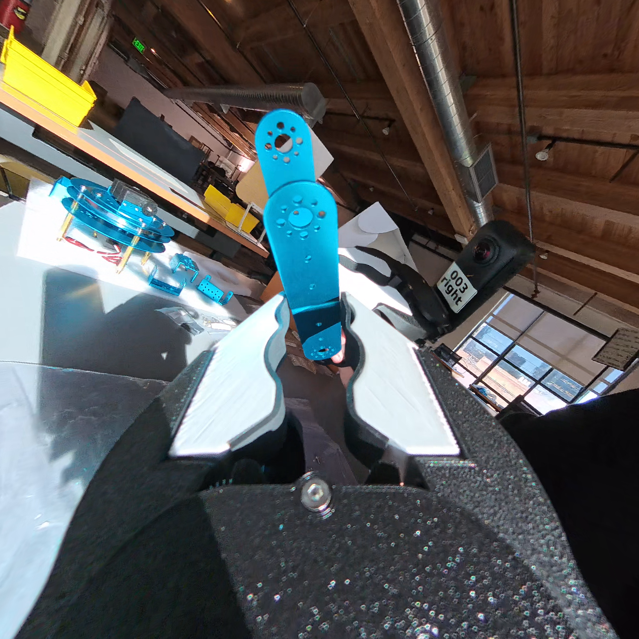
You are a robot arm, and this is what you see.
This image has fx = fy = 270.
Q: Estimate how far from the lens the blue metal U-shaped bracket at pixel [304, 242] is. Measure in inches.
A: It's 4.2 in away.
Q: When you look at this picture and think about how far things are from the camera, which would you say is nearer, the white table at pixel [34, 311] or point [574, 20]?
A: Pretty sure it's the white table at pixel [34, 311].
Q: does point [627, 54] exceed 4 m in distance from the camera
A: no
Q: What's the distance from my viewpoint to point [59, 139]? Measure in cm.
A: It's roughly 97.5 cm from the lens.
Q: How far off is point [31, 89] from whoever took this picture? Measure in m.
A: It's roughly 0.891 m from the lens.
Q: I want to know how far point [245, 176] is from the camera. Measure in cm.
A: 126.6 cm.
